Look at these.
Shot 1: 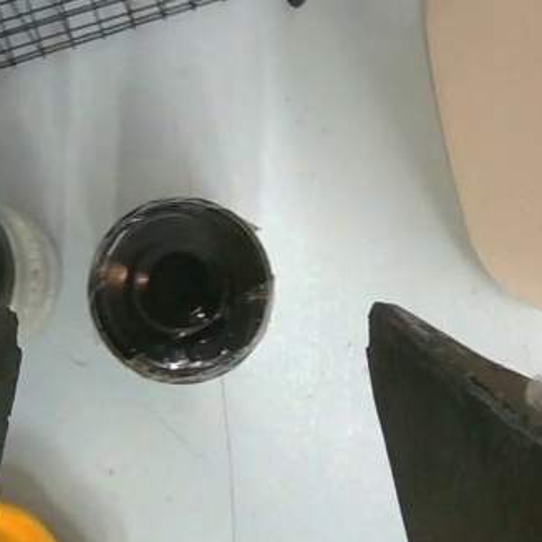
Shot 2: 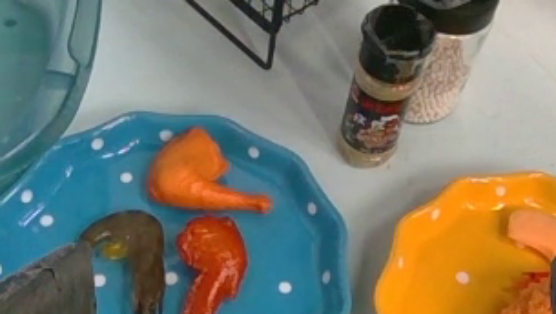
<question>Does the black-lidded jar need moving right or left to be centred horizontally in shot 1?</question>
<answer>Right</answer>
